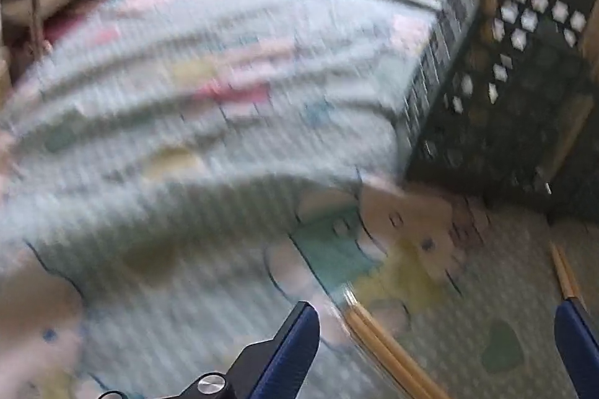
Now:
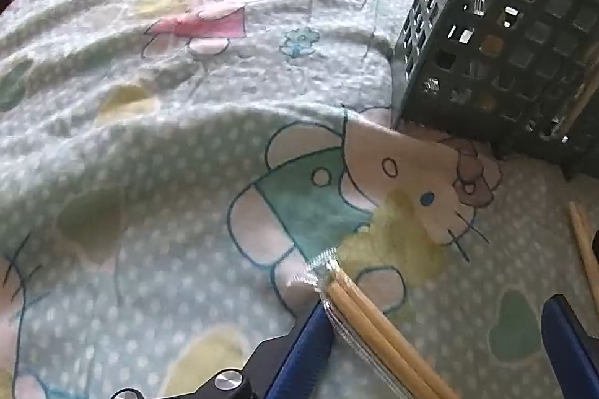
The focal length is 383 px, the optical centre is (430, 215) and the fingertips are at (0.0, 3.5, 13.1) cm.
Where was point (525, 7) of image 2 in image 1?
[503, 85]
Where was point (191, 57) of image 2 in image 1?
[226, 123]
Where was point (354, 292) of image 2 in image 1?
[367, 318]
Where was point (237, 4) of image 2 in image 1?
[262, 75]
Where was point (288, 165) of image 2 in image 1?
[316, 221]
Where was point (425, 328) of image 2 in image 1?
[426, 348]
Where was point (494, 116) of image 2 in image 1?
[483, 174]
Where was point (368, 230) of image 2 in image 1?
[378, 270]
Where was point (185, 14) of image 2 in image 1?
[216, 82]
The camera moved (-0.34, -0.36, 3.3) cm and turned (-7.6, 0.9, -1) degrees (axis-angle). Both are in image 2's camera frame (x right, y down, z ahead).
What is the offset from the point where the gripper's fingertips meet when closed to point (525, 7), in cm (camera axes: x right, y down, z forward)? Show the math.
Same point in image 1: (503, 85)
Lens distortion: too large to triangulate
Estimated depth ≈ 12.6 cm
Right of the camera ≈ 3.6 cm
Down from the camera ≈ -7.8 cm
From the fingertips = (right, down, depth) - fingertips = (3.6, -7.8, 12.6) - (0.0, 3.5, 13.1) = (3.6, -11.3, -0.5) cm
Would closing now pinch that exact spot? no
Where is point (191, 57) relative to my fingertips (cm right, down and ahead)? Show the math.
Same point in image 1: (226, 123)
Lens distortion: too large to triangulate
Estimated depth ≈ 14.0 cm
Right of the camera ≈ -11.0 cm
Down from the camera ≈ -7.3 cm
From the fingertips = (right, down, depth) - fingertips = (-11.0, -7.3, 14.0) - (0.0, 3.5, 13.1) = (-11.0, -10.8, 0.9) cm
Would closing now pinch that exact spot? no
